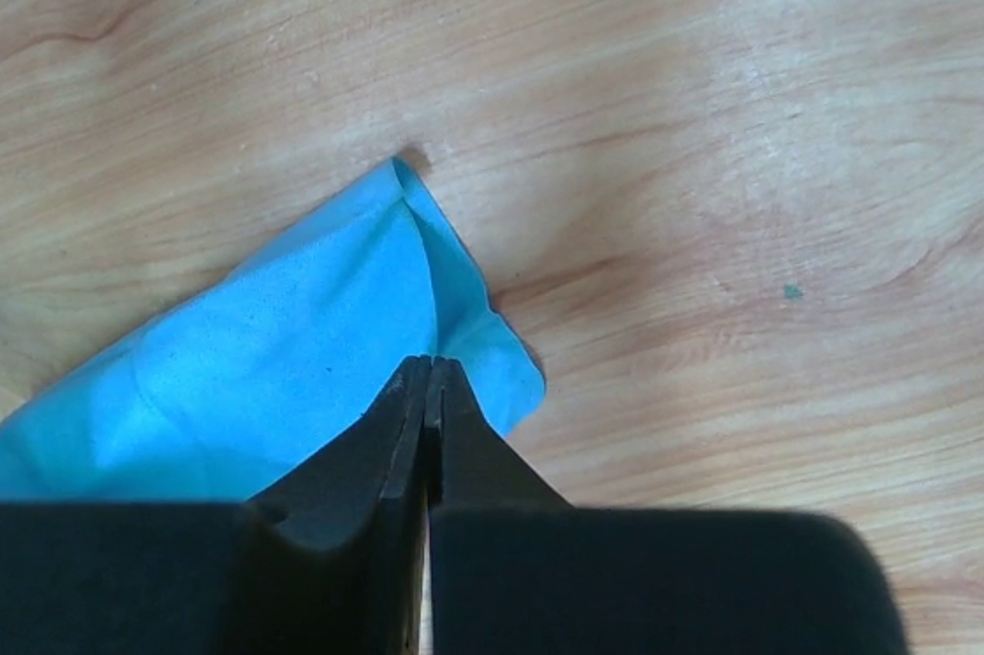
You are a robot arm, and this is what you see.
**Question:** Does the end effector need a leftward or rightward shift to align with the small light-blue cloth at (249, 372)?
**Answer:** left

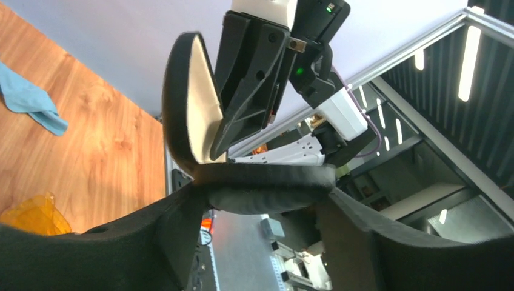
**Question:** Does the end effector need a leftward or rightward shift to align with the small light-blue cloth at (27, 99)?
**Answer:** left

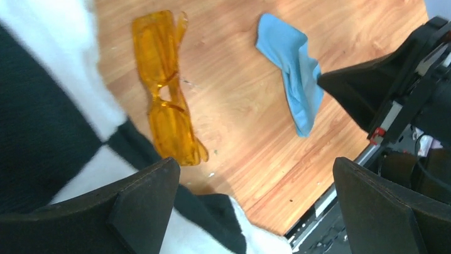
**Question:** Does the end effector need a leftward or rightward shift to align with the light-blue cloth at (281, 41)?
**Answer:** right

